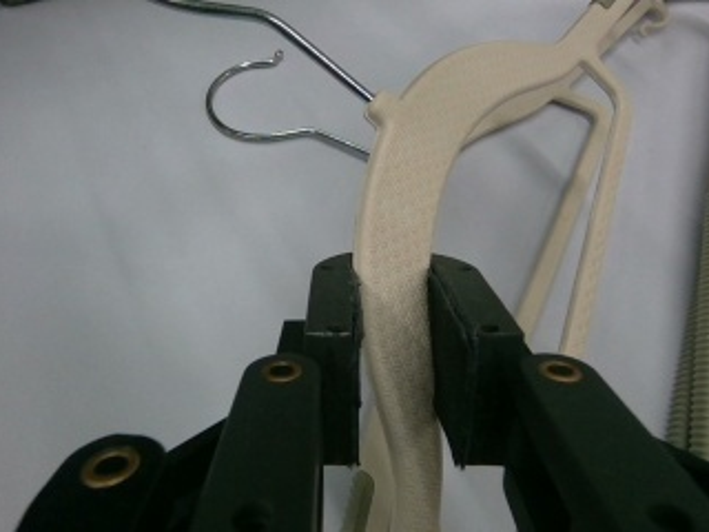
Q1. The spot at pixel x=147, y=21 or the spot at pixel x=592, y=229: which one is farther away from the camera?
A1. the spot at pixel x=147, y=21

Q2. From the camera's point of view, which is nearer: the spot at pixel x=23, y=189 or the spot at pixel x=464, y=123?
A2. the spot at pixel x=464, y=123

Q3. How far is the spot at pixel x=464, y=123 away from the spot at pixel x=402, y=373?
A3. about 2 inches

